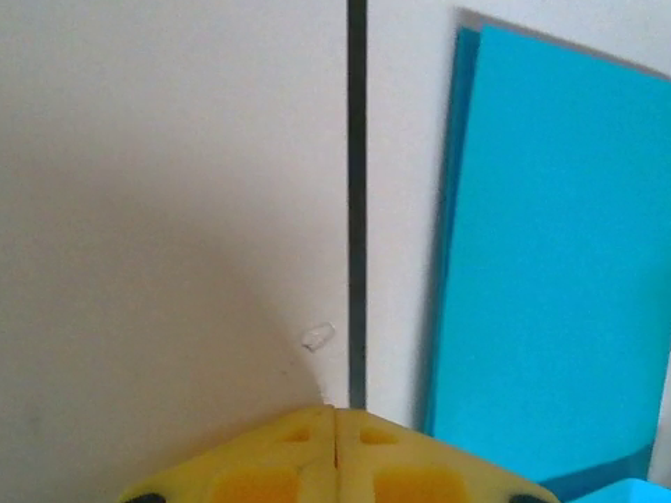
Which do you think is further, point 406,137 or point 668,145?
point 668,145

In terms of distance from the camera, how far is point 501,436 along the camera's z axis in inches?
4.87

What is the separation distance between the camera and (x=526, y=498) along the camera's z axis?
0.07m

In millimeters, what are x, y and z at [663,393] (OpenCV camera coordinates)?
(98, 43, 167)

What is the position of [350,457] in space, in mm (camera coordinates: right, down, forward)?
(2, 27, 74)

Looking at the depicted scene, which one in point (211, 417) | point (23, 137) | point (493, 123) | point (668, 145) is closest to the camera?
point (23, 137)

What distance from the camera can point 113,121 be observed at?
6.8 cm

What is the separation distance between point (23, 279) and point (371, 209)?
0.174 feet

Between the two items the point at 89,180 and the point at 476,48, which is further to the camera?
the point at 476,48

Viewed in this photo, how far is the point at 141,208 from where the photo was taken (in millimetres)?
72

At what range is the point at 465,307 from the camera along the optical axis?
0.359ft

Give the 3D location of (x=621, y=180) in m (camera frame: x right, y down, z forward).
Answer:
(0.068, -0.017, 0.133)

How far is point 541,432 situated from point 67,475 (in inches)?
4.12

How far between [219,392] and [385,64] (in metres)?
0.06

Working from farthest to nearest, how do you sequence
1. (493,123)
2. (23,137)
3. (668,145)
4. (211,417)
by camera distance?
(668,145), (493,123), (211,417), (23,137)

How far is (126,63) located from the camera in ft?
0.22

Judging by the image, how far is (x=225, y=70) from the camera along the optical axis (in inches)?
2.94

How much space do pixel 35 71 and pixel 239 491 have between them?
0.06 m

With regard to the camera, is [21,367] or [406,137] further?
[406,137]

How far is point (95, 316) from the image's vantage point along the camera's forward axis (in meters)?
0.07

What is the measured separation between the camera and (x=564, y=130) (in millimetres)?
117

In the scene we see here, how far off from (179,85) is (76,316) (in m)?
0.03

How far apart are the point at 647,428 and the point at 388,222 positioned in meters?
0.12
